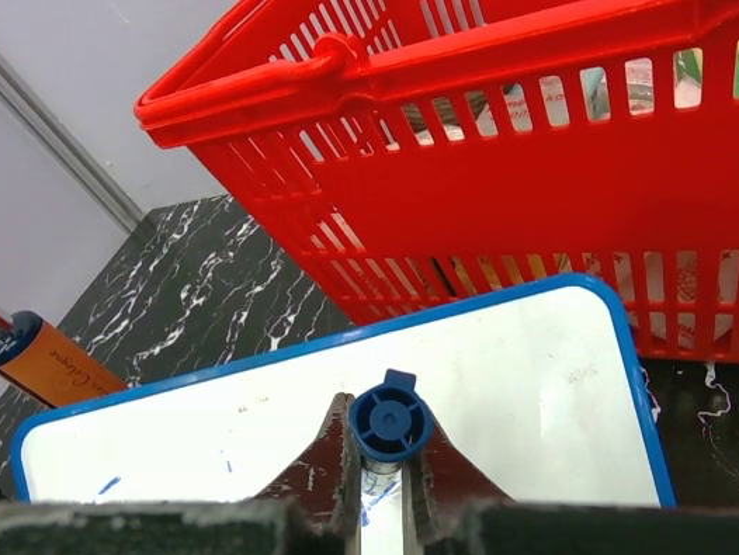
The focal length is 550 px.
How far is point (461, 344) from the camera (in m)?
0.230
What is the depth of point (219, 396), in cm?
25.3
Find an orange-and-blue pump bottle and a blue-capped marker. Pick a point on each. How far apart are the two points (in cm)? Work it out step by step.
Orange-and-blue pump bottle: pixel (38, 358), depth ≈ 44.0 cm
Blue-capped marker: pixel (389, 422), depth ≈ 10.1 cm
Gap in the image plane ≈ 28.6 cm
Depth gap = 44.0 - 10.1 = 33.9 cm
Distance = √(gap in the image plane² + depth gap²) = √(28.6² + 33.9²) = 44.4 cm
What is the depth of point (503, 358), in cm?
22.7
